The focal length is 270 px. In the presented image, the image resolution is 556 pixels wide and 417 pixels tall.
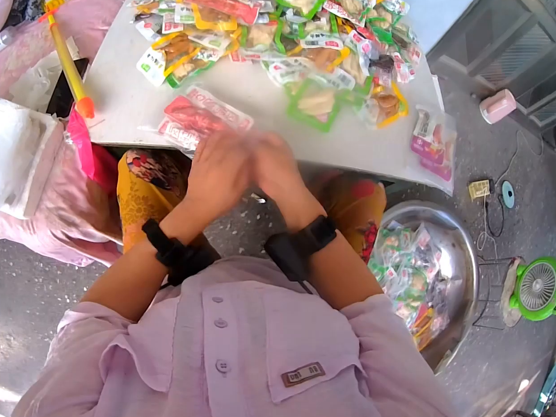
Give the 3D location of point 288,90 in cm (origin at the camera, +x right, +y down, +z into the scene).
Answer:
(2.6, -21.7, 47.2)

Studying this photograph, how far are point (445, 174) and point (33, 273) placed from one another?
4.323 feet

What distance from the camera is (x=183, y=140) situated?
41.1cm

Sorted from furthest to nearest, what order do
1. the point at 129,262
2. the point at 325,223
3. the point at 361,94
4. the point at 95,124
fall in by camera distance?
the point at 361,94 > the point at 95,124 > the point at 325,223 > the point at 129,262

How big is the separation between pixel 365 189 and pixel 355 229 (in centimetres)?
8.2

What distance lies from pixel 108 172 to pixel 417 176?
65.8cm

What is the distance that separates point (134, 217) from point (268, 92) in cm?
32.3

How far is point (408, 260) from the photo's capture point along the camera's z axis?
36.01 inches

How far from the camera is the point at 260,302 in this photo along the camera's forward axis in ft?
0.93

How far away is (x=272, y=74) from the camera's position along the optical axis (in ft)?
1.55

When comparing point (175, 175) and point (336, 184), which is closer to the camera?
point (175, 175)

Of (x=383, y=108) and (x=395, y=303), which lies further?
(x=395, y=303)

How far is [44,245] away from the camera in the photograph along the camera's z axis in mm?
392

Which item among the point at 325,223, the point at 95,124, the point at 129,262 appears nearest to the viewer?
the point at 129,262

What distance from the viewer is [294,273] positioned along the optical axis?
36.4 centimetres

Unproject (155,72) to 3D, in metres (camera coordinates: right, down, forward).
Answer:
(-0.212, -0.251, 0.417)

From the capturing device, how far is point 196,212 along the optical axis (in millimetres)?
336

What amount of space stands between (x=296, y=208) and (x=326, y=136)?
0.17 m

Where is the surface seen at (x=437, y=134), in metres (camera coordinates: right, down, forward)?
(0.356, -0.159, 0.512)

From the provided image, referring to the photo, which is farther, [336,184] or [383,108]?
[336,184]

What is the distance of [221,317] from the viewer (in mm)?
244

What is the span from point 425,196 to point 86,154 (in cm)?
121.2

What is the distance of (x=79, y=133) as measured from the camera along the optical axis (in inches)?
15.15
